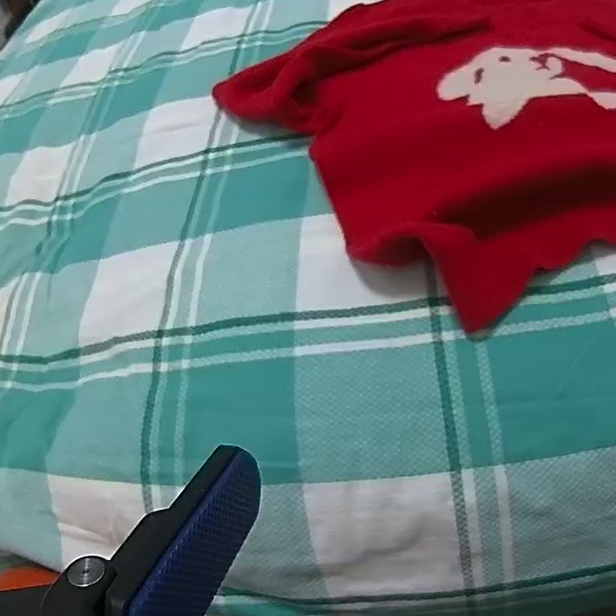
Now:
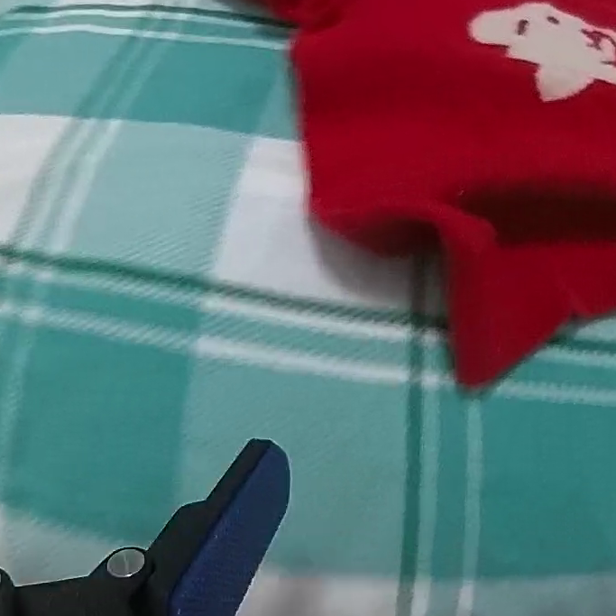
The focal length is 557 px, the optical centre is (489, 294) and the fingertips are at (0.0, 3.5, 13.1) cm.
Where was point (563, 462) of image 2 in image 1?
[554, 370]
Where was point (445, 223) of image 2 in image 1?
[428, 236]
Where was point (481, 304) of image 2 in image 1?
[469, 281]
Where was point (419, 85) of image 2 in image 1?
[403, 148]
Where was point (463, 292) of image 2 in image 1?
[453, 277]
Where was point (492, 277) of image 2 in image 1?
[475, 262]
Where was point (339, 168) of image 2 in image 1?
[359, 221]
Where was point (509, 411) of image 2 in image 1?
[507, 344]
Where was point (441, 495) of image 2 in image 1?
[468, 410]
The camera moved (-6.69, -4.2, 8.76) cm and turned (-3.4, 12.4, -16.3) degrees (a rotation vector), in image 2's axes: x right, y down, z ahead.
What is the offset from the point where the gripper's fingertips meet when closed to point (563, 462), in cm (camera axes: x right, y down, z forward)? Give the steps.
Match in image 1: (554, 370)
Lens distortion: small
Corrected for the turn = (554, 370) rotated by (3.4, -12.4, 16.3) degrees = (415, 335)
Parallax in x = 415 - 563 = -148 px
Pixels from centre = 415 - 489 = -74 px
Depth = (focal length * move right - pixels from centre * move ahead) / parallax = (557 * (-6.69) - (-74) * 8.76) / (-148) = (-3726.33 - (-648.24)) / (-148) = -3078.09 / (-148) = 20.8 cm
Right of the camera: about 2.9 cm
Down from the camera: about 6.5 cm
From the fingertips = (right, down, depth) - fingertips = (2.9, 6.5, 20.8) - (0.0, 3.5, 13.1) = (2.9, 3.0, 7.7) cm
If I closed now, would that point be between the fingertips? no
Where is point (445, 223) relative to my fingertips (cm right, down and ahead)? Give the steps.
Match in image 1: (428, 236)
Lens distortion: small
Corrected for the turn = (428, 236) rotated by (3.4, -12.4, 16.3) degrees = (327, 166)
Parallax in x = 327 - 445 = -118 px
Pixels from centre = 327 - 489 = -162 px
Depth = (focal length * move right - pixels from centre * move ahead) / parallax = (557 * (-6.69) - (-162) * 8.76) / (-118) = (-3726.33 - (-1419.12)) / (-118) = -2307.21 / (-118) = 19.6 cm
Right of the camera = (x - centre x) * depth / focal length = (445 - 489) * 19.6 / 557 = -1.5 cm
Down from the camera = (y - centre y) * depth / focal length = (223 - 294) * 19.6 / 557 = -2.5 cm
From the fingertips = (right, down, depth) - fingertips = (-1.5, -2.5, 19.6) - (0.0, 3.5, 13.1) = (-1.5, -6.0, 6.5) cm
If I closed now, would that point be between the fingertips? no
